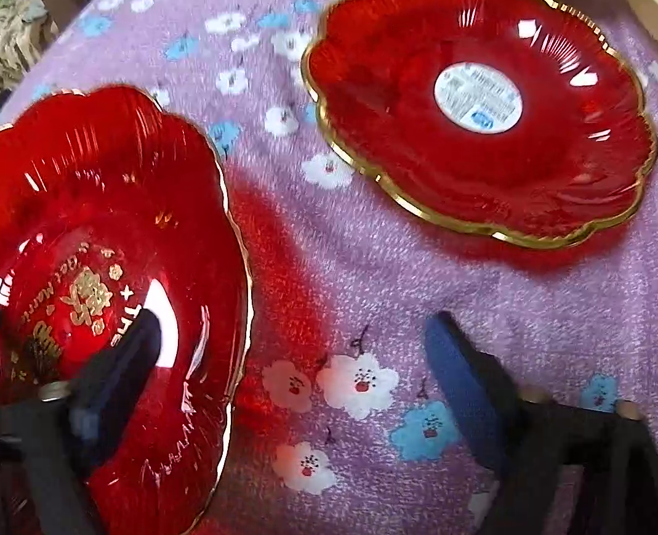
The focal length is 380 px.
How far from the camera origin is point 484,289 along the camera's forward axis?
125mm

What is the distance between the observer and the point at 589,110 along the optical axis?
130 millimetres

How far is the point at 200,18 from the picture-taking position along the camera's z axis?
0.624 feet

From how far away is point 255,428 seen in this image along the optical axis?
0.377 feet

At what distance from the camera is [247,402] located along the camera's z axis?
0.387 ft

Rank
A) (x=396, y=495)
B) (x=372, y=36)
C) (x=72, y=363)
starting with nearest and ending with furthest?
(x=396, y=495)
(x=72, y=363)
(x=372, y=36)

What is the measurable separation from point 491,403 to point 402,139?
10.3cm

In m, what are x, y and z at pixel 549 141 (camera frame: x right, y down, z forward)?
(0.097, -0.050, 0.137)

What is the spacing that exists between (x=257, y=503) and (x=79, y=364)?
0.286ft

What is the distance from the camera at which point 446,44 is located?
0.156 m

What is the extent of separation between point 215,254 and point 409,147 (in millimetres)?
84

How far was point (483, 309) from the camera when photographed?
0.404ft

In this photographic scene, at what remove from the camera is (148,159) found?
12.5 centimetres

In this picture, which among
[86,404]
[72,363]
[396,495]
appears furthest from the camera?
[72,363]

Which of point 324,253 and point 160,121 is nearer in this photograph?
point 160,121

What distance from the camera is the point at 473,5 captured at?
149 mm

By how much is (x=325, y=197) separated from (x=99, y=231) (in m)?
0.099

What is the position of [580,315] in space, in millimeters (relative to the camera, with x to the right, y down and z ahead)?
(93, 20, 117)

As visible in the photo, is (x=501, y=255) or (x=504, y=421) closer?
(x=504, y=421)

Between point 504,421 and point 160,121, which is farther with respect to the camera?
point 160,121

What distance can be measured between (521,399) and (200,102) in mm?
178

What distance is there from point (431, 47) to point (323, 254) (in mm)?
115

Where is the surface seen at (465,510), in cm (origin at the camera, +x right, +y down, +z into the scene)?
(4.6, 8.0, 10.0)
